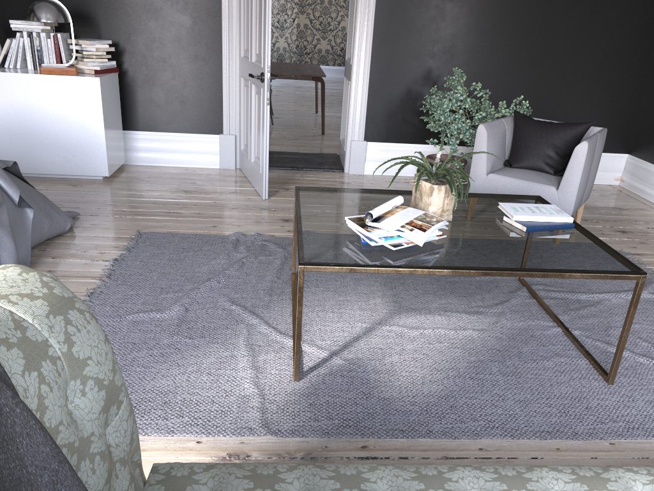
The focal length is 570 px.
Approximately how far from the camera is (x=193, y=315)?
292 centimetres

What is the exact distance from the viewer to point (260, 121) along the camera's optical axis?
462 centimetres

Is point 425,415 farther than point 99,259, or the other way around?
point 99,259

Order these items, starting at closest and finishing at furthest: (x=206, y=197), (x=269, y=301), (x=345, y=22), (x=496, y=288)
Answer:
(x=269, y=301)
(x=496, y=288)
(x=206, y=197)
(x=345, y=22)

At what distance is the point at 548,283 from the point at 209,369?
2212 millimetres

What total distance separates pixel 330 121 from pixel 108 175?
4267 millimetres

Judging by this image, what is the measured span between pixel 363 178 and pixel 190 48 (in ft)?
6.69

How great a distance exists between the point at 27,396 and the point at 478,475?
3.45 ft

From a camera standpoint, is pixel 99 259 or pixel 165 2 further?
pixel 165 2

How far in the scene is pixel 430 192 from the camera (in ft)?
8.88

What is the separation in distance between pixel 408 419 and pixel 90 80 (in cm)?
394

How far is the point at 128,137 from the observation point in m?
5.50

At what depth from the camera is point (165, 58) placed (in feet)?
17.3

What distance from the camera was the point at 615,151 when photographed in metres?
5.91

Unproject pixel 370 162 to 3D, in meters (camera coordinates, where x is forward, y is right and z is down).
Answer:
(5.75, 0.44, -0.96)

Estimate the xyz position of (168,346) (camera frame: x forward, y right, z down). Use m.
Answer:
(2.64, -0.74, 0.42)

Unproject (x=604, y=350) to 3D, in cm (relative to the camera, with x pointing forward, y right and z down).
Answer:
(285, 139, 47)

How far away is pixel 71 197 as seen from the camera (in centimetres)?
455

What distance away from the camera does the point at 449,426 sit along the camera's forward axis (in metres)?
2.24

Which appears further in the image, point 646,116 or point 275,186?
point 646,116

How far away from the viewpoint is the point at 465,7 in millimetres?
5261

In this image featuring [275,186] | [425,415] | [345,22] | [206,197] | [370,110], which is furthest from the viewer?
[345,22]

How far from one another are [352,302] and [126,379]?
129 cm
